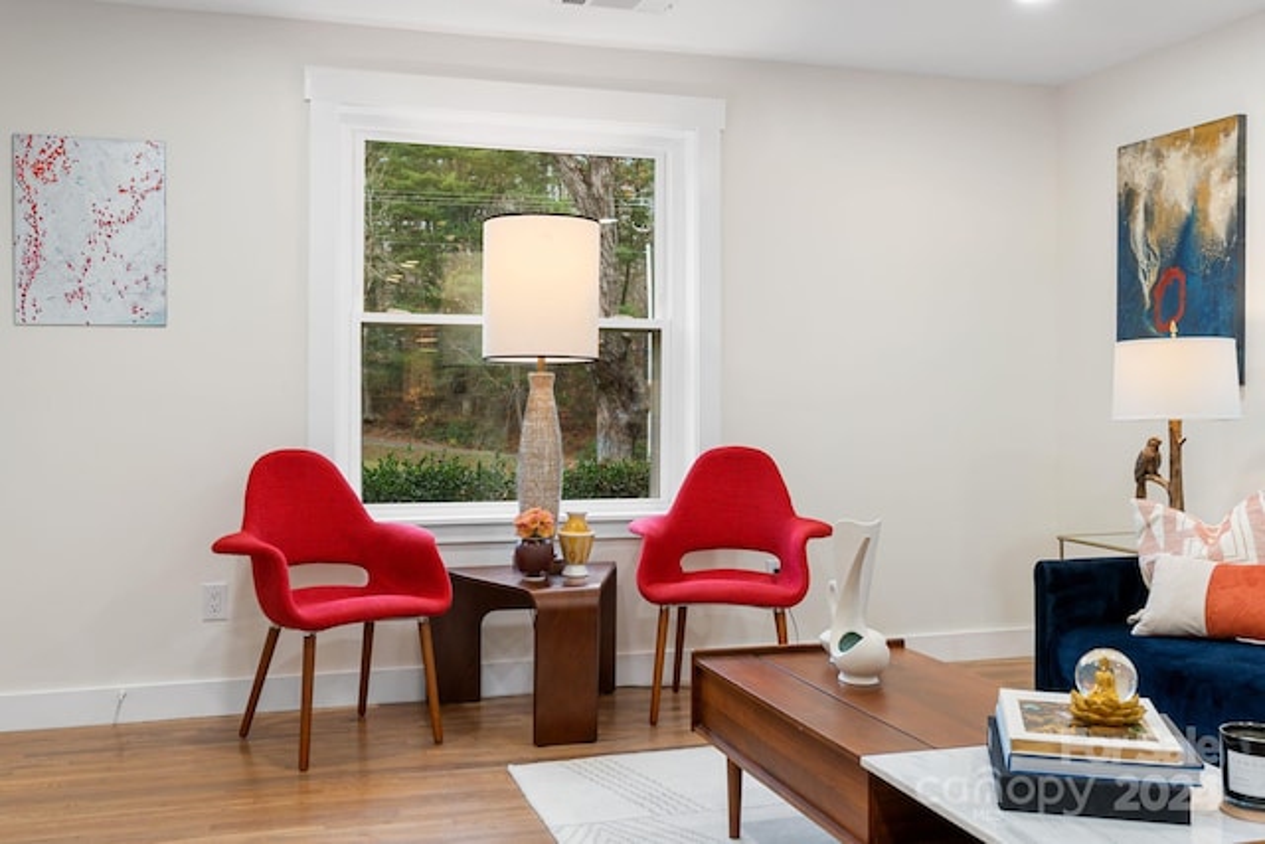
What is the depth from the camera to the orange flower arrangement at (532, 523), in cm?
390.8
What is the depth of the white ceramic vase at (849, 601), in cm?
271.5
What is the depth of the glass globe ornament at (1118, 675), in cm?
203.1
